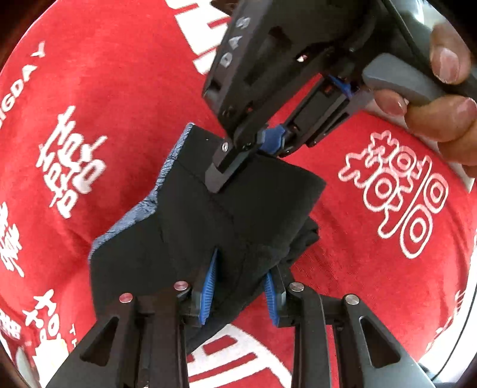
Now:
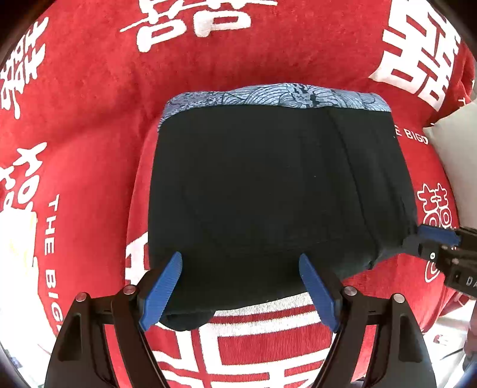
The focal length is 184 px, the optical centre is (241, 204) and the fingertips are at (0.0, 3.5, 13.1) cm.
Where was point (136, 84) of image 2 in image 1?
[78, 237]
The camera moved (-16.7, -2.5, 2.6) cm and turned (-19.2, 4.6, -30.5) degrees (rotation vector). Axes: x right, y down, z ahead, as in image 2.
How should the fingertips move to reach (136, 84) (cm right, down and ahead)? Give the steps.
Match in image 1: (78, 237)
Lens distortion: too large to triangulate
Depth by eye ≈ 18.3 cm
Right of the camera ≈ -14.4 cm
Down from the camera ≈ -16.5 cm
From the fingertips = (right, down, depth) - fingertips = (-14.4, -16.5, 18.3) - (0.0, 3.5, 13.1) = (-14.4, -20.0, 5.2) cm
If I closed now, would that point be between the fingertips? no
